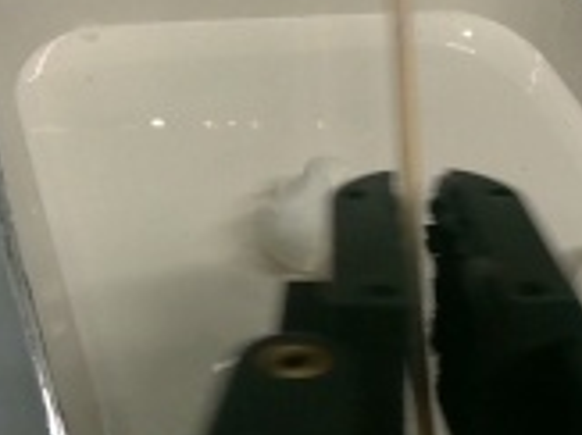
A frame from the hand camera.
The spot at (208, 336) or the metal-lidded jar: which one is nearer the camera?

I'd need a view that shows the metal-lidded jar, and this one doesn't.

